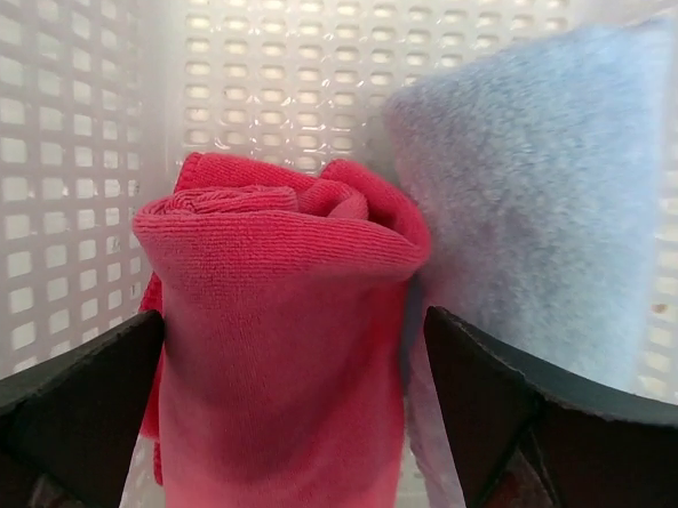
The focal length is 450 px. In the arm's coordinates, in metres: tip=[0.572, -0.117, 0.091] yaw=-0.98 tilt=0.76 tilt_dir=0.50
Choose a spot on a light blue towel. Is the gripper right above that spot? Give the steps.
Light blue towel: pixel (526, 147)
Spot straight below the gripper: (294, 313)
Error right in the picture ≈ 0.065 m
Error up in the picture ≈ 0.052 m
Picture right, in the arm's axes = (cos(yaw), sin(yaw)) = (cos(-0.98), sin(-0.98)) = (0.557, -0.830)
Picture up, in the arm's axes = (-sin(yaw), cos(yaw)) = (0.830, 0.557)
Move = error right · picture right + error up · picture up = 0.065 · (0.557, -0.830) + 0.052 · (0.830, 0.557) = (0.079, -0.025) m
Goal = tip + move = (0.572, -0.117) + (0.079, -0.025) = (0.651, -0.142) m
Length of the move = √(0.079² + (-0.025)²) = 0.083 m
Lined up (within 0.02 m)? 0.083 ≥ 0.02, so no
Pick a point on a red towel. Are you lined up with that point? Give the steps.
Red towel: pixel (282, 265)
Spot straight below the gripper: (294, 313)
Error right in the picture ≈ -0.005 m
Error up in the picture ≈ 0.020 m
Picture right, in the arm's axes = (cos(yaw), sin(yaw)) = (cos(-0.98), sin(-0.98)) = (0.557, -0.830)
Picture up, in the arm's axes = (-sin(yaw), cos(yaw)) = (0.830, 0.557)
Move = error right · picture right + error up · picture up = -0.005 · (0.557, -0.830) + 0.020 · (0.830, 0.557) = (0.014, 0.015) m
Goal = tip + move = (0.572, -0.117) + (0.014, 0.015) = (0.586, -0.102) m
Length of the move = √(0.014² + 0.015²) = 0.021 m
Lined up (within 0.02 m)? 0.021 ≥ 0.02, so no
